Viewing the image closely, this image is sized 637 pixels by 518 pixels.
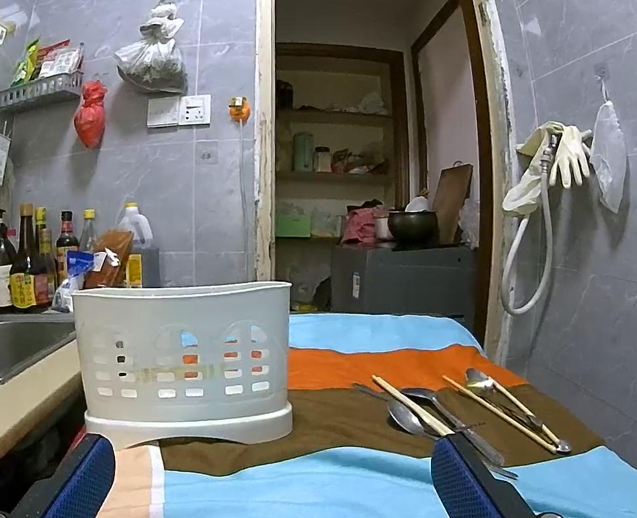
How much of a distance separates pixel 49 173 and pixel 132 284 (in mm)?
450

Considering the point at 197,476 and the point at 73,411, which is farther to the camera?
the point at 73,411

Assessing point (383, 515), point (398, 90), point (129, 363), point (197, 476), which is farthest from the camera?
point (398, 90)

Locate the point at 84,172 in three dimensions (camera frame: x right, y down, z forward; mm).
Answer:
(-632, -267, 958)

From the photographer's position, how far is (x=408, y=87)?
2.27m

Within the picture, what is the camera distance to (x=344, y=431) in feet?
1.05

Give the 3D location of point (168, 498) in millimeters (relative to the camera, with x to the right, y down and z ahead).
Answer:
(-92, 147, 203)

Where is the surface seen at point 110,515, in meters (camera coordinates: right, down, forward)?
(-0.122, 0.148, 0.176)

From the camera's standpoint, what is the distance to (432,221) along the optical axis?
5.342ft

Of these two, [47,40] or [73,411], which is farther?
[47,40]

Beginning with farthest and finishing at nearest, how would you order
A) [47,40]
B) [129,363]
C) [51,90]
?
[47,40], [51,90], [129,363]

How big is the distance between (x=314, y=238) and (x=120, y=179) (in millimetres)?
1424

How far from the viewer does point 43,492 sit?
64 millimetres

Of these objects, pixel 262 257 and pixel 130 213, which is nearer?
pixel 130 213

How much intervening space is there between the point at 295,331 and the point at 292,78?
2.12 metres

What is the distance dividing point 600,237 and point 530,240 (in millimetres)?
274

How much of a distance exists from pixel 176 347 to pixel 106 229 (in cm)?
84.5

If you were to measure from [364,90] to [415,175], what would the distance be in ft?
2.11

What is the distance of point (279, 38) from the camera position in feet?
7.18

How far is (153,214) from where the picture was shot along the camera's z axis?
0.99m

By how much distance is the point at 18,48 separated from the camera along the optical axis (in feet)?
2.84

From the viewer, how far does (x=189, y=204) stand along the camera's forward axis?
1005 mm

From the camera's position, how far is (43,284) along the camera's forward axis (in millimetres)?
788
